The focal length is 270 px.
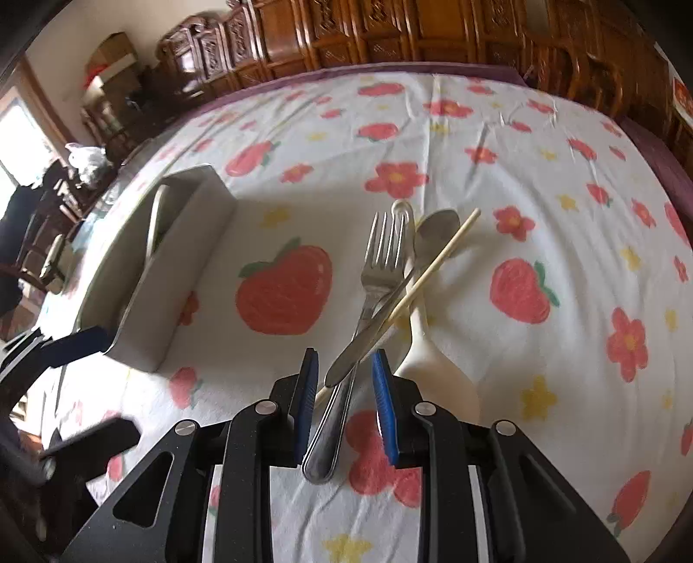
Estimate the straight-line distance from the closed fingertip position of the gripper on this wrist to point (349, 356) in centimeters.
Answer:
1.7

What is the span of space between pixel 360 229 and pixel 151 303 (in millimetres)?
179

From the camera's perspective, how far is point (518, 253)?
16.3 centimetres

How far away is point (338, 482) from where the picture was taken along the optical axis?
0.401 ft

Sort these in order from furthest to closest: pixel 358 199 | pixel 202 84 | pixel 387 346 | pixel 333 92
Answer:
pixel 202 84 > pixel 333 92 > pixel 358 199 > pixel 387 346

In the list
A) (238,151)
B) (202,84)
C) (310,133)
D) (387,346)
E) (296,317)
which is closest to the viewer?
(387,346)

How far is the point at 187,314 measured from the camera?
20.5 cm

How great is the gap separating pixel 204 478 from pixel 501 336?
0.162 m

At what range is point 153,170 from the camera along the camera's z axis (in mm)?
441

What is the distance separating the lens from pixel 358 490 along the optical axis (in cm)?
11.8

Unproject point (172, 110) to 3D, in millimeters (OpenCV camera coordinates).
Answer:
(-1177, -1239, 1214)

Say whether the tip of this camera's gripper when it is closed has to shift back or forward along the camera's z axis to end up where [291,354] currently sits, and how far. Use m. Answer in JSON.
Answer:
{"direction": "forward", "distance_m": 0.038}

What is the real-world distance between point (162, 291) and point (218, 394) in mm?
96

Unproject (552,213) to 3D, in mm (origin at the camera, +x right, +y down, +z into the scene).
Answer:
(177, -68, 171)

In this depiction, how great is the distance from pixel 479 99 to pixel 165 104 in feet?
6.414

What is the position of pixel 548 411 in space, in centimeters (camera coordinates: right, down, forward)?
(11.9, 7.0, 11.1)

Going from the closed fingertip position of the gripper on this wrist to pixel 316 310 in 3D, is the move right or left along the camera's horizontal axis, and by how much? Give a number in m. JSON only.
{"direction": "left", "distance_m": 0.020}

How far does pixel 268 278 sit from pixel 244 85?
1436 mm

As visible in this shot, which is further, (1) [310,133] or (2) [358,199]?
(1) [310,133]

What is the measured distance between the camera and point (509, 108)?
26.3 centimetres

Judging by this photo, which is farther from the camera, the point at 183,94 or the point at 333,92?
the point at 183,94

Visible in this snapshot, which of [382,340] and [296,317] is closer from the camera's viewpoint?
[382,340]

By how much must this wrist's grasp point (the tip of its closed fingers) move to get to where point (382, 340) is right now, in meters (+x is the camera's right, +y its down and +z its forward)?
(0.021, -0.008, 0.028)

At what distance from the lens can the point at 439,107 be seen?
283 mm

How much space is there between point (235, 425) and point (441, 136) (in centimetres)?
30.9

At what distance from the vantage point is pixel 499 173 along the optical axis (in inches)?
8.01

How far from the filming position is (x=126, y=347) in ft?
0.491
